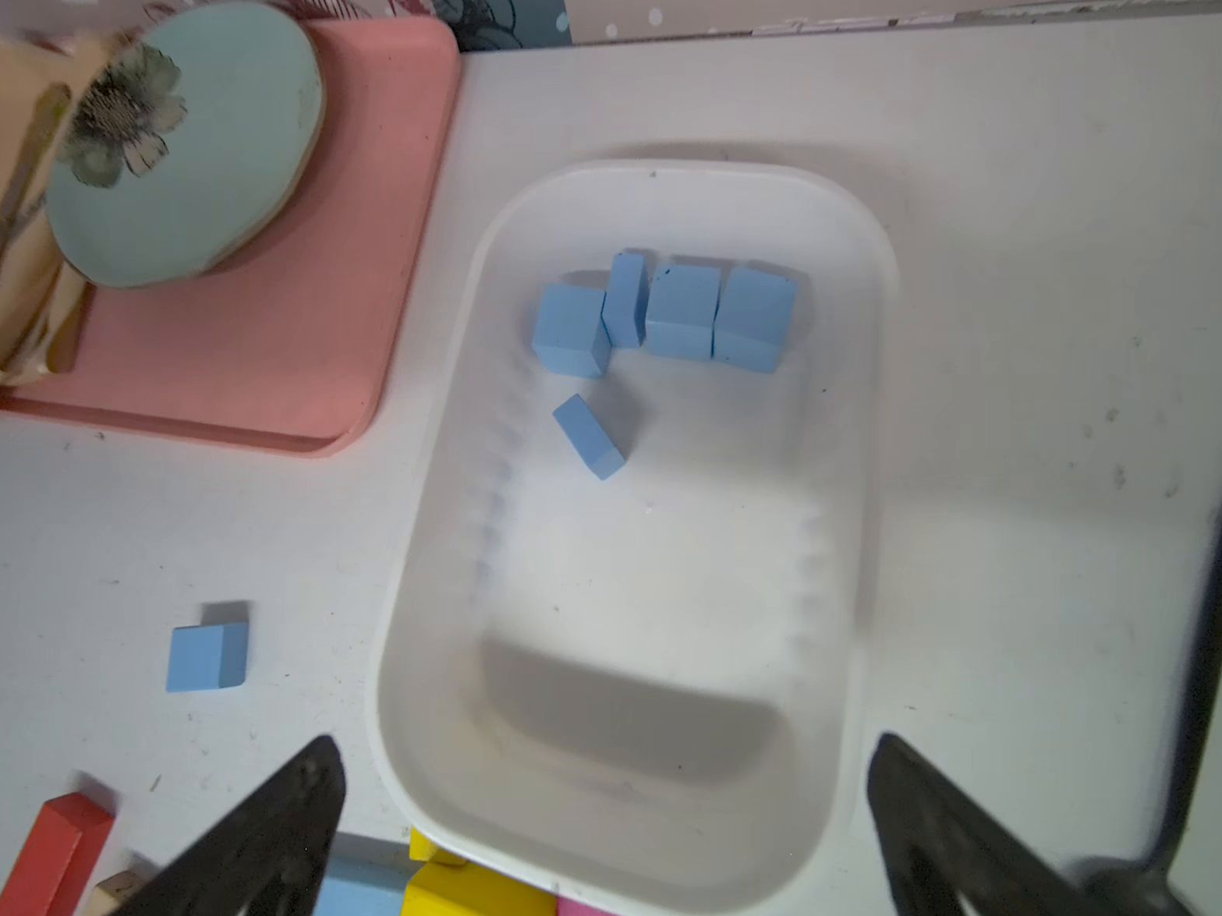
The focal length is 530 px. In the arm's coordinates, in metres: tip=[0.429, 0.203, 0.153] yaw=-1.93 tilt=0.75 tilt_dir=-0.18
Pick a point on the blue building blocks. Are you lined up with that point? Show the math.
Blue building blocks: at (678, 313)
Where the gripper would land if it went straight down: (662, 680)
Offset right in the image ≈ 0.012 m
Offset up in the image ≈ 0.144 m
Image right, in the arm's axes = (cos(yaw), sin(yaw)) = (cos(-1.93), sin(-1.93)) = (-0.352, -0.936)
Image up, in the arm's axes = (-sin(yaw), cos(yaw)) = (0.936, -0.352)
Move = offset right * image right + offset up * image up = 0.012 * (-0.352, -0.936) + 0.144 * (0.936, -0.352) = (0.131, -0.062) m
New position = tip + move = (0.429, 0.203) + (0.131, -0.062) = (0.560, 0.141) m
Distance to move = sqrt(0.131^2 + (-0.062)^2) = 0.145 m
Lined up (within 0.02 m)? 0.145 >= 0.02, so no
